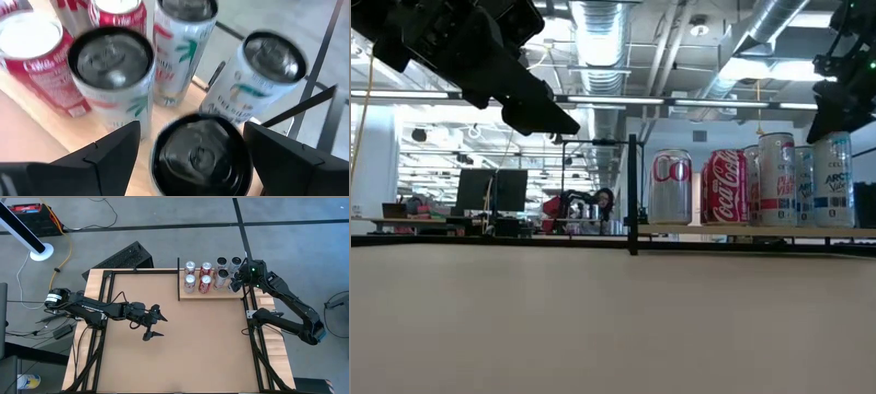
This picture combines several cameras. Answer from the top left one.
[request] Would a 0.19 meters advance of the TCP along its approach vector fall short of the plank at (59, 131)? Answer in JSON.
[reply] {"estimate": false}
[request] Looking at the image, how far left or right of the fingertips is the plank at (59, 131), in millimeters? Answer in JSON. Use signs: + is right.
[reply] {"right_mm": -168}
